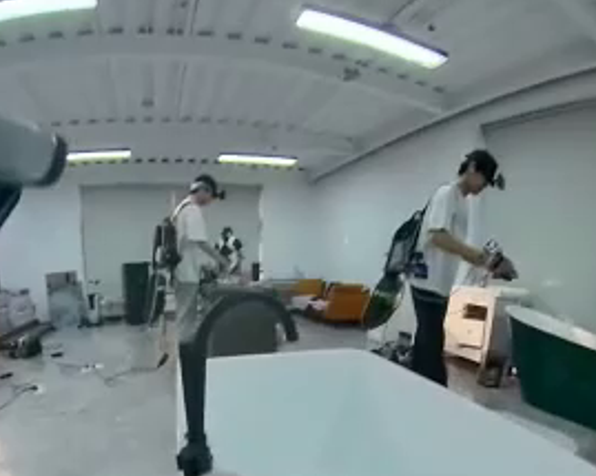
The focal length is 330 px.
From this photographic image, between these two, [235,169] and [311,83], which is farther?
[235,169]

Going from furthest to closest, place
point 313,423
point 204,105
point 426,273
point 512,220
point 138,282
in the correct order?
point 138,282 > point 204,105 > point 512,220 > point 426,273 > point 313,423

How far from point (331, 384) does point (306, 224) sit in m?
5.31

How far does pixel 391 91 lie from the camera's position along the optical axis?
11.999 feet

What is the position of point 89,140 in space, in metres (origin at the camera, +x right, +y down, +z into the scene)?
(-2.850, -1.566, 4.533)

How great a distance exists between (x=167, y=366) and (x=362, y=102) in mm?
3858

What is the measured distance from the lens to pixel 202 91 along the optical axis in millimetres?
4041

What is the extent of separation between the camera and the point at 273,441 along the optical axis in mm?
967

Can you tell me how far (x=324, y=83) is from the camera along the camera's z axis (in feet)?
12.96

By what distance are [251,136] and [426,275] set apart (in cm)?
404.7

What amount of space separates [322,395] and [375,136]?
4.76m

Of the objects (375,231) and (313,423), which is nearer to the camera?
(313,423)

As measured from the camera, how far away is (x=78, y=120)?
13.839ft

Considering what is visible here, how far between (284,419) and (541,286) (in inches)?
122.07

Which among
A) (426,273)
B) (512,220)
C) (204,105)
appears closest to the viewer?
(426,273)

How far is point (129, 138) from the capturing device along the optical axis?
186.05 inches

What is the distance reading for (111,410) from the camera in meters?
1.89

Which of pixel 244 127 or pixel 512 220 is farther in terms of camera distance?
pixel 244 127

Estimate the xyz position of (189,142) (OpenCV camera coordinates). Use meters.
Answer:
(-1.542, -1.453, 5.045)

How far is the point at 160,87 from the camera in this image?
3828 millimetres

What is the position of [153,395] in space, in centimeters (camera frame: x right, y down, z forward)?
(-112.1, 113.6, 221.7)

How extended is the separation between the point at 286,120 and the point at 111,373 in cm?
397.3

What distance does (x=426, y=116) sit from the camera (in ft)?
14.14
